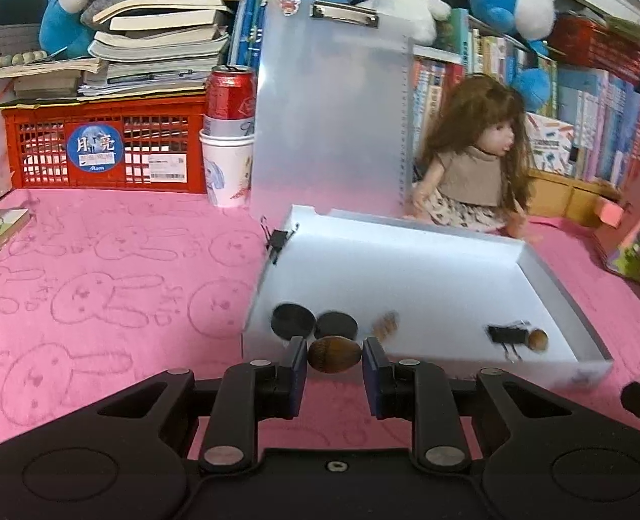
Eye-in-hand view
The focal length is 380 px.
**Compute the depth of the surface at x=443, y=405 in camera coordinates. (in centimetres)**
7.7 cm

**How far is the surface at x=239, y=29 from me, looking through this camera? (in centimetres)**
44.3 cm

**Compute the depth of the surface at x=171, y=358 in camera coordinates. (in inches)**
10.0 in

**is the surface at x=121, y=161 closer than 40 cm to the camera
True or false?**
false

